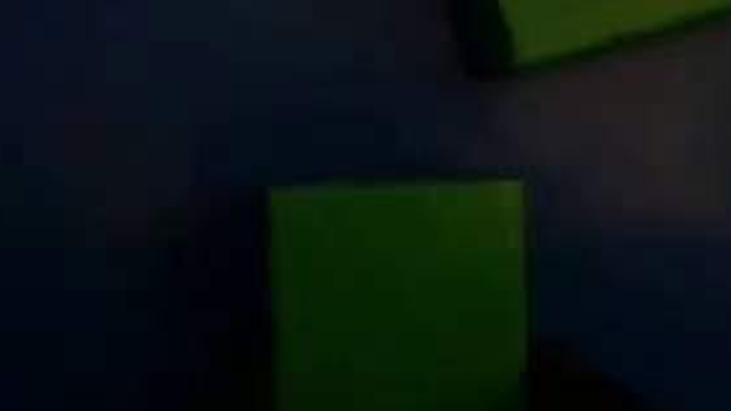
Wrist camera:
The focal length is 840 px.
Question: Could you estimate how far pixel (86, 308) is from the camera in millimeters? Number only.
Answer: 98

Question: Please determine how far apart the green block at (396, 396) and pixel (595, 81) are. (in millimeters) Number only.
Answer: 44

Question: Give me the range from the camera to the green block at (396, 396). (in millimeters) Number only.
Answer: 93

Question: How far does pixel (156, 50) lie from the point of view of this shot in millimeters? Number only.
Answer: 98

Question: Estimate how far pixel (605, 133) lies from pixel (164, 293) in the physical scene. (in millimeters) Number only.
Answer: 56

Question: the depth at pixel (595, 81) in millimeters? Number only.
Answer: 102

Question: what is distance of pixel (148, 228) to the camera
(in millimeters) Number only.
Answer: 98

